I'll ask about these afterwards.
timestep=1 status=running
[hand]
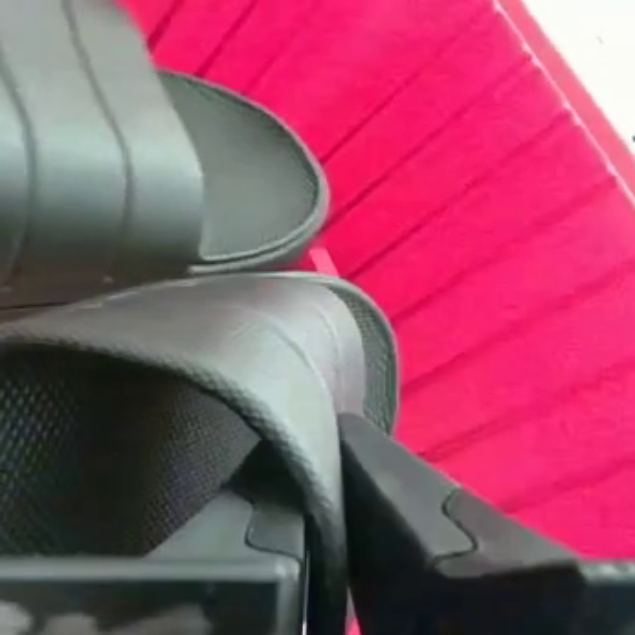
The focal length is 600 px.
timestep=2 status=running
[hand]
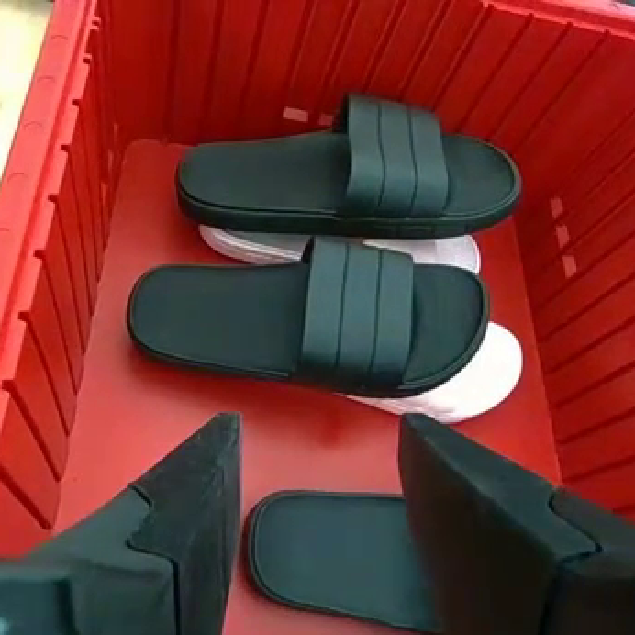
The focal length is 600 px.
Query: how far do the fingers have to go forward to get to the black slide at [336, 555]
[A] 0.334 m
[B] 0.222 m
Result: B
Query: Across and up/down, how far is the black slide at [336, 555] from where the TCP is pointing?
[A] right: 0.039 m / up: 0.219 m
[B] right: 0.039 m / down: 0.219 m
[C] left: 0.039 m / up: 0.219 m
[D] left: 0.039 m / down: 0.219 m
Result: B
